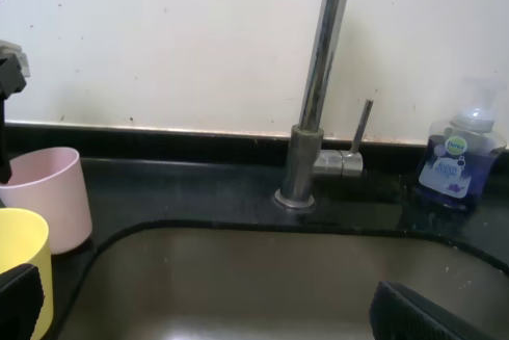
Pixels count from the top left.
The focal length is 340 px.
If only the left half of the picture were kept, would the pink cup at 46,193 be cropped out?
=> no
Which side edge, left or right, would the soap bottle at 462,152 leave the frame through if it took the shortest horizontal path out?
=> right
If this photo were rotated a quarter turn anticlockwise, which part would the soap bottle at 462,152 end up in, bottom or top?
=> top
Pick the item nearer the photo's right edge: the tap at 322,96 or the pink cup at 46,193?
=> the tap
